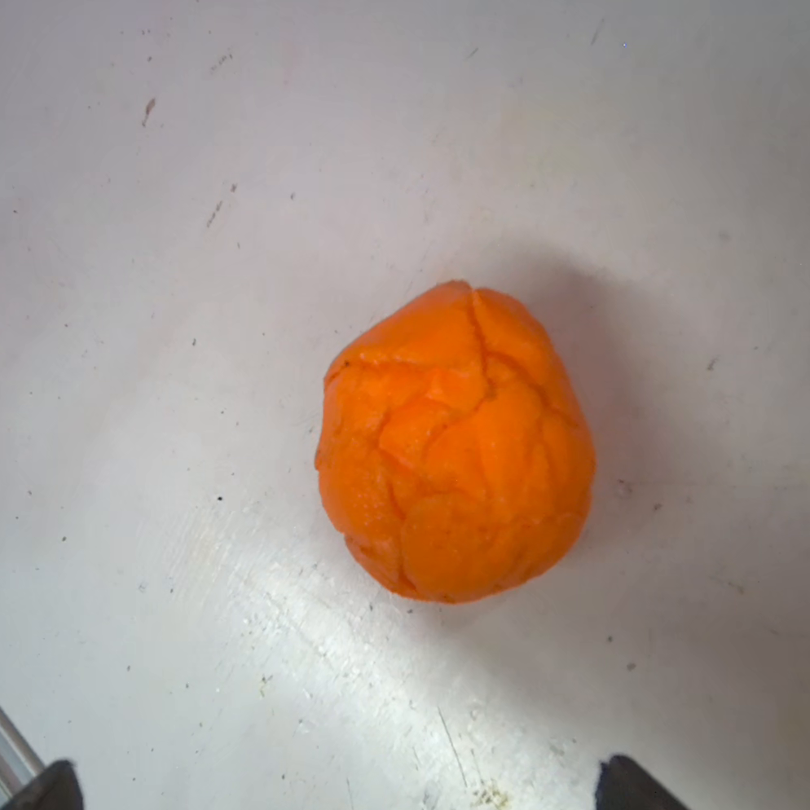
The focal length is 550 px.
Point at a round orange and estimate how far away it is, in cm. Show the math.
Position in the image: (455, 452)
Edge pixels: (384, 320), (519, 584)
Size in pixels = √((519 − 384)² + (584 − 320)²) = 297 px
True size ≈ 6.2 cm
Distance from the camera = focal length × true size ÷ size in pixels = 550 × 6.2 ÷ 297 = 11.5 cm
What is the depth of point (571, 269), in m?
0.154
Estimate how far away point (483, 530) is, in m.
0.110
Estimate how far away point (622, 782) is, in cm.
8.6
